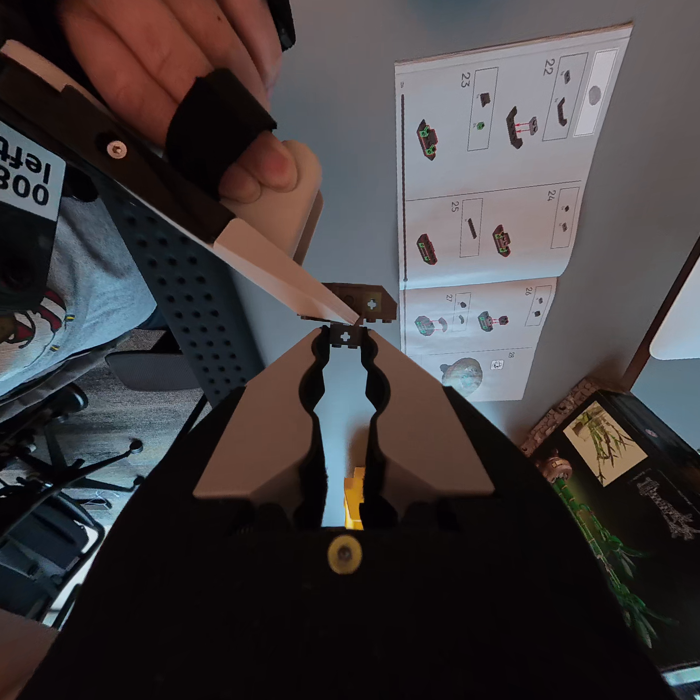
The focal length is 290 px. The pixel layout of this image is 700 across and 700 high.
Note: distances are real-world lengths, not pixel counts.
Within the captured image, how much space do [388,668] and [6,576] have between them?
1986 mm

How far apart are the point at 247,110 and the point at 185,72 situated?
2.1 cm

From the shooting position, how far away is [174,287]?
33.5 centimetres

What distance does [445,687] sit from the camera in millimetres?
38

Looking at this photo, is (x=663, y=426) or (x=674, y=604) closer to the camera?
(x=674, y=604)

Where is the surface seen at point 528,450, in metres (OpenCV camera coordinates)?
(0.291, 0.164, 0.479)

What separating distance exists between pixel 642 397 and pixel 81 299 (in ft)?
2.438

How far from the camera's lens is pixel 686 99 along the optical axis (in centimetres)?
24.1

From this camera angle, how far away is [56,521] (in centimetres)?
136.0

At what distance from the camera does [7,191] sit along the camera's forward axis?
0.411ft

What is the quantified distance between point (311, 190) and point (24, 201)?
131mm

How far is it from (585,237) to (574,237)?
2.0 centimetres

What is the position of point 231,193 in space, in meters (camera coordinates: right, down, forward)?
(-0.046, -0.061, 0.114)

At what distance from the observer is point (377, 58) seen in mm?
236

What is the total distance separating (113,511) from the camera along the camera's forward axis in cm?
212.7

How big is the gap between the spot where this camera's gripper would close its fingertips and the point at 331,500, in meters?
0.577

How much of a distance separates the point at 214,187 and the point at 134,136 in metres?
0.027

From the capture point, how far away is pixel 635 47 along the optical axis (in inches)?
8.90

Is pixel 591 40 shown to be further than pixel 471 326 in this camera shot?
No

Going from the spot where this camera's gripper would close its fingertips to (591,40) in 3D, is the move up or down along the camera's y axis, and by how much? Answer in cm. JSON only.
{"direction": "up", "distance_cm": 22.3}

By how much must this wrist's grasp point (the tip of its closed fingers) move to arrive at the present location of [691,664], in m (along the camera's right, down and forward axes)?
(0.298, 0.286, 0.102)

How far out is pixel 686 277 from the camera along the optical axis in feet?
1.073

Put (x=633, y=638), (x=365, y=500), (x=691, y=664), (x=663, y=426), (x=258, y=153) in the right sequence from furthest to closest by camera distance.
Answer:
(x=365, y=500) > (x=663, y=426) > (x=691, y=664) > (x=258, y=153) > (x=633, y=638)

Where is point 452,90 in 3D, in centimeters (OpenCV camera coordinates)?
(8.6, -21.6, 24.5)

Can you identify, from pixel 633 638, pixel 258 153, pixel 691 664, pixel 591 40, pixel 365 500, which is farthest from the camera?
pixel 365 500

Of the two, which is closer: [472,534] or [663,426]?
[472,534]

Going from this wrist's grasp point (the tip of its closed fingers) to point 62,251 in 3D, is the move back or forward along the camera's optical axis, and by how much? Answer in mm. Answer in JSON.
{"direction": "forward", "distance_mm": 146}
